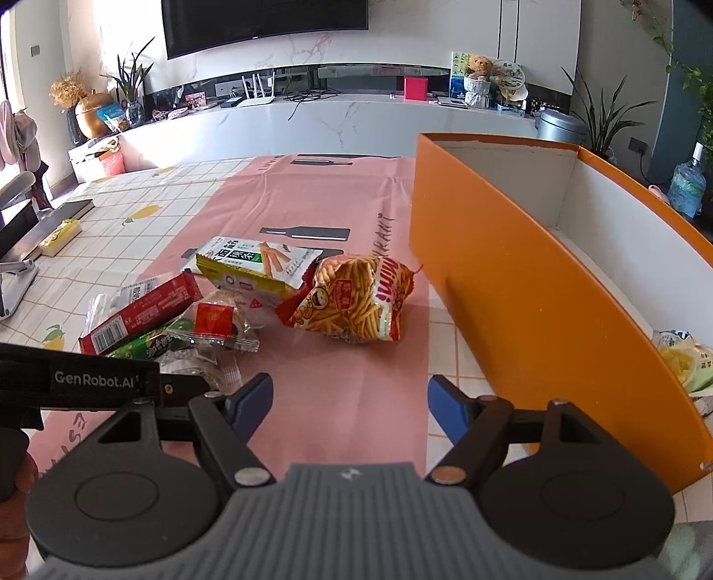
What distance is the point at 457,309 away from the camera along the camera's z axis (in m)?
0.251

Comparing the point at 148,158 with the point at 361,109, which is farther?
the point at 148,158

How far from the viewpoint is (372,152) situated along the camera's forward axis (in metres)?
1.638

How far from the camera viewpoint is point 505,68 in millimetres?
1348

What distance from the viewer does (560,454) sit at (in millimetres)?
57

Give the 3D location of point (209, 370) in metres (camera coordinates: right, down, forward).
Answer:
(-0.095, 0.046, 0.205)

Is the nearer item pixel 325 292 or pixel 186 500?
pixel 186 500

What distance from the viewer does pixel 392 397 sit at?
21.2 cm

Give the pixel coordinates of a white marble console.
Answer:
(338,122)

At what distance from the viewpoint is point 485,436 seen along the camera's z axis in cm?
7.2

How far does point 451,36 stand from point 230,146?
1384mm

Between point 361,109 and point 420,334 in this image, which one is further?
point 361,109

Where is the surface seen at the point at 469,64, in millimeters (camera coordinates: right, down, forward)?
(627, -1265, 1379)

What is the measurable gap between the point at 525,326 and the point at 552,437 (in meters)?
0.116

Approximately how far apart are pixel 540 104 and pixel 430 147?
1.811 meters

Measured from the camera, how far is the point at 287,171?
0.489m

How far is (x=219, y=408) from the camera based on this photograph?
0.301 ft

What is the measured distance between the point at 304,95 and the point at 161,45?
109.5 centimetres
